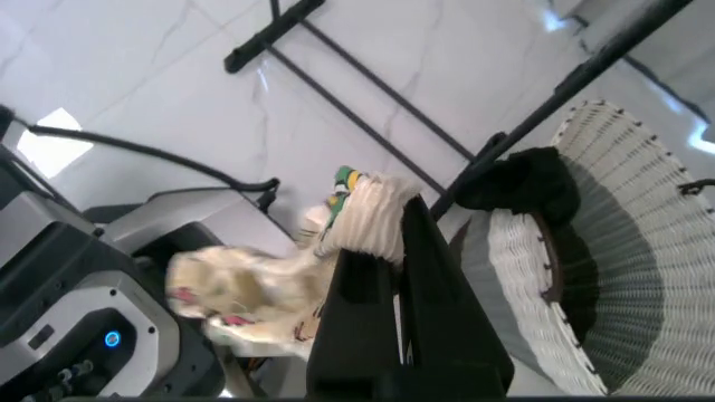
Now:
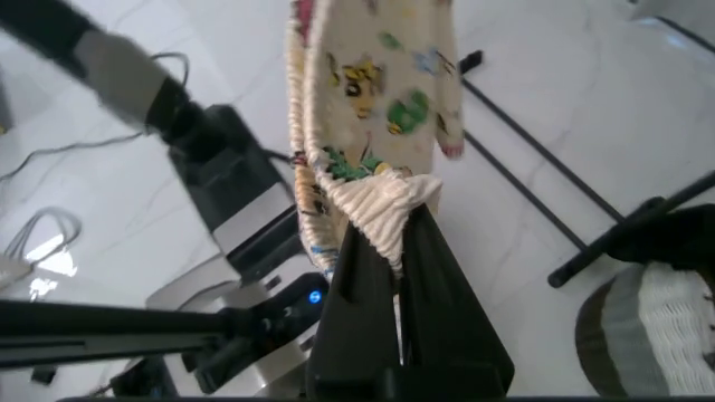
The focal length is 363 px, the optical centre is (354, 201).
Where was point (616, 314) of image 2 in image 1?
[472, 257]
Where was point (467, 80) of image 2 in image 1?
[309, 22]
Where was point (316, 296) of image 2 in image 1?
[115, 337]
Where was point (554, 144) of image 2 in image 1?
[407, 89]
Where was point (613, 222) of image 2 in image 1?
[466, 162]
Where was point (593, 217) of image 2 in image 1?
[449, 159]
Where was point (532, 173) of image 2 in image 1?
[388, 122]
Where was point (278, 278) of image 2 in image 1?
[49, 329]
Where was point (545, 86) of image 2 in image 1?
[392, 27]
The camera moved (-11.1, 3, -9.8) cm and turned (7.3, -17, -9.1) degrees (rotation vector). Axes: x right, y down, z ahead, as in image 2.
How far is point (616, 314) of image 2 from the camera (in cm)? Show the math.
In image 1: (472, 257)
Lens distortion: small
Corrected for the turn = (472, 257) rotated by (-7.3, 17, 9.1) degrees = (598, 350)
Disparity in y = 350 - 314 = 36 px
Pixels from centre = 350 - 201 = 149 px
Depth = (focal length · move down - pixels from centre · move ahead) / disparity = (363 · 3 - 149 · (-9.8)) / 36 = (1089 - (-1460.2)) / 36 = 2549.2 / 36 = 70.8 cm
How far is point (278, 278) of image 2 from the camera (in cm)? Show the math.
In image 1: (49, 329)
Lens distortion: small
Corrected for the turn = (49, 329) rotated by (-7.3, 17, 9.1) degrees = (175, 319)
Disparity in x = 175 - 278 = -103 px
Pixels from centre = 175 - 354 = -179 px
Depth = (focal length · move right - pixels from centre · move ahead) / disparity = (363 · (-11.1) - (-179) · (-9.8)) / (-103) = (-4029.3 - 1754.2) / (-103) = -5783.5 / (-103) = 56.2 cm
